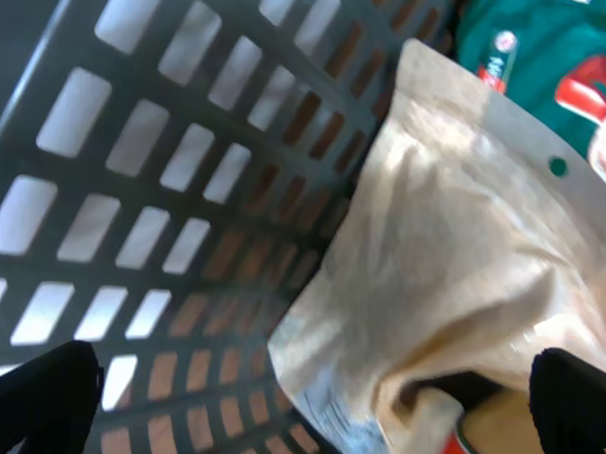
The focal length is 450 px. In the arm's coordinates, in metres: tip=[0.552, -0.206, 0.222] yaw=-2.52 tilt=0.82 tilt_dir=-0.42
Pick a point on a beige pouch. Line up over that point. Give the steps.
Beige pouch: at (494, 263)
Going straight down, the gripper lands at: (440, 341)
Offset right in the picture: about 0.026 m
Offset up in the picture: about 0.033 m
Picture right, in the arm's axes = (cos(yaw), sin(yaw)) = (cos(-2.52), sin(-2.52)) = (-0.813, -0.582)
Picture up, in the arm's axes = (-sin(yaw), cos(yaw)) = (0.582, -0.813)
Move = offset right * picture right + offset up * picture up = 0.026 * (-0.813, -0.582) + 0.033 * (0.582, -0.813) = (-0.002, -0.042) m
Goal = tip + move = (0.552, -0.206) + (-0.002, -0.042) = (0.550, -0.248) m
Distance to move = sqrt((-0.002)^2 + (-0.042)^2) = 0.042 m
Lined up already (within 0.02 m)? 0.042 >= 0.02, so no
